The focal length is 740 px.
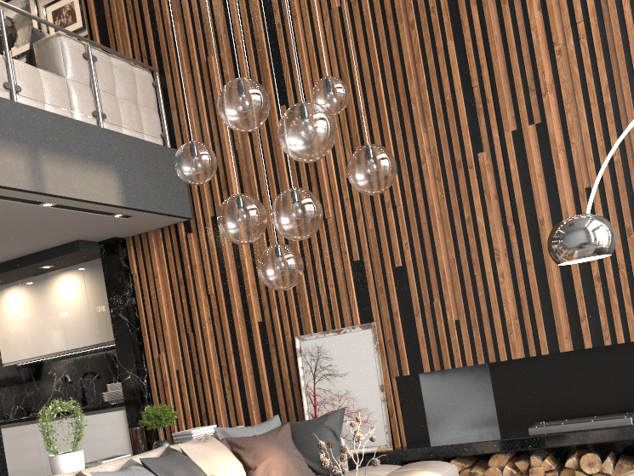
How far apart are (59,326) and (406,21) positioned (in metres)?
4.33

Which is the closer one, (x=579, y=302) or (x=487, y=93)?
(x=579, y=302)

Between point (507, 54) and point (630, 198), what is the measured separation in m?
1.35

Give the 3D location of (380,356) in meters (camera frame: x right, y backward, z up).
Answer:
(0.50, -5.76, -0.92)

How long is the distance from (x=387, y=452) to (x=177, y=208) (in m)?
2.73

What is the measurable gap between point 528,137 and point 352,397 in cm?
232

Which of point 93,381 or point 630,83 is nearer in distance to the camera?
point 630,83

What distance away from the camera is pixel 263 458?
5142 millimetres

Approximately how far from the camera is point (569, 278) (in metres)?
5.21

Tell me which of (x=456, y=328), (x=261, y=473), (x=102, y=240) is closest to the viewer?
(x=261, y=473)

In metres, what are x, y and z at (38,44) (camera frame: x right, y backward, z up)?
(-1.98, -5.60, 1.35)

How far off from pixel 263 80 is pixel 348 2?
0.91 meters

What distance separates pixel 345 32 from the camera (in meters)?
6.14

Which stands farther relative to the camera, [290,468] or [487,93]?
[487,93]

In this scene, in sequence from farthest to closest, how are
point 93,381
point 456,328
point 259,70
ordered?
point 93,381, point 259,70, point 456,328

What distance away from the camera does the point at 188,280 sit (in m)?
6.62

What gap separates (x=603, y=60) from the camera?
5.23 meters

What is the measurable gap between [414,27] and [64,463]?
3.98 m

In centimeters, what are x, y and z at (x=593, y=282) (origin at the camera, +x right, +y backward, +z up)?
(191, -514, -31)

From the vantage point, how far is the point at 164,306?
6.74 m

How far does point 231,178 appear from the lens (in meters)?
6.48

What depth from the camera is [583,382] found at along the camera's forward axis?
552 cm

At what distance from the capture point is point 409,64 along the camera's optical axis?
5844 mm
